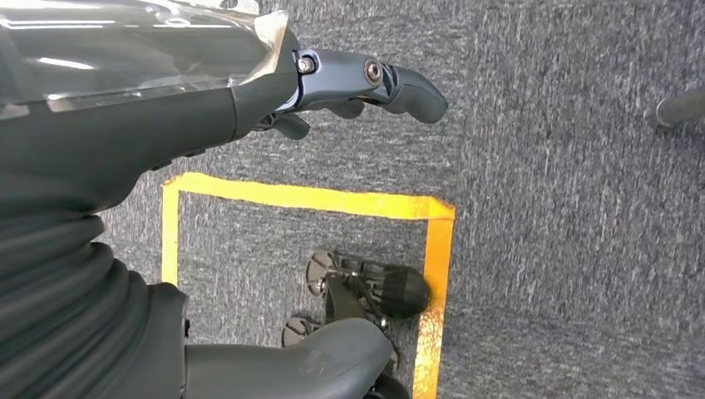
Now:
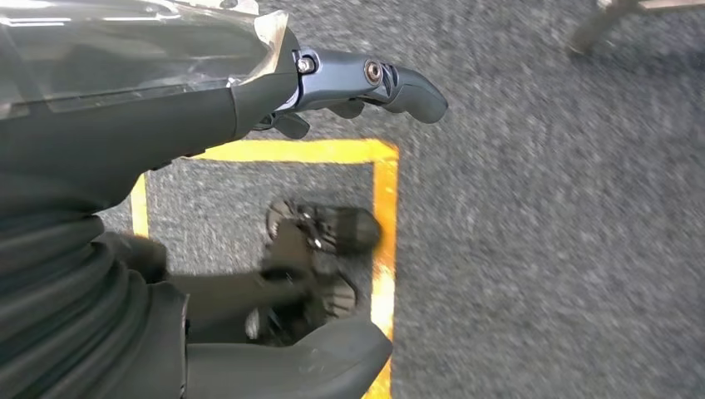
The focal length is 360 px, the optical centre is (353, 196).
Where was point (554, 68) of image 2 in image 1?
[634, 138]
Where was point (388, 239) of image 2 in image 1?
[438, 303]
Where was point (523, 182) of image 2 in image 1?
[592, 256]
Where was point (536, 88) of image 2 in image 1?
[613, 157]
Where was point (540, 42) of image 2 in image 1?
[620, 109]
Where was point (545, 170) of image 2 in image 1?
[618, 245]
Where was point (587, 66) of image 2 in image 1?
[673, 138]
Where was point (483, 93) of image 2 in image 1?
[553, 158]
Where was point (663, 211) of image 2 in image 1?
out of view
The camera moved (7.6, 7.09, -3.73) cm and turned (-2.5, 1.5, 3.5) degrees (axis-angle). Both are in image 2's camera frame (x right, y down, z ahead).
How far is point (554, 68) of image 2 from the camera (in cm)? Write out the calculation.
In image 1: (634, 138)
Lens distortion: small
Without the rotation = (634, 138) rotated by (2.5, -1.5, -3.5) degrees = (617, 106)
Shift in x = 617 - 554 = 63 px
Pixels from centre = 617 - 353 = 264 px
Depth = (focal length * move right - pixels from centre * move ahead) / shift = (360 * 7.6 - 264 * (-3.73)) / 63 = (2736 - (-984.72)) / 63 = 3720.72 / 63 = 59.1 cm
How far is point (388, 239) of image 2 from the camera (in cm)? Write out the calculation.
In image 1: (438, 303)
Lens distortion: small
Without the rotation = (438, 303) rotated by (2.5, -1.5, -3.5) degrees = (433, 281)
Shift in x = 433 - 388 = 45 px
Pixels from centre = 433 - 353 = 80 px
Depth = (focal length * move right - pixels from centre * move ahead) / shift = (360 * 7.6 - 80 * (-3.73)) / 45 = (2736 - (-298.4)) / 45 = 3034.4 / 45 = 67.4 cm
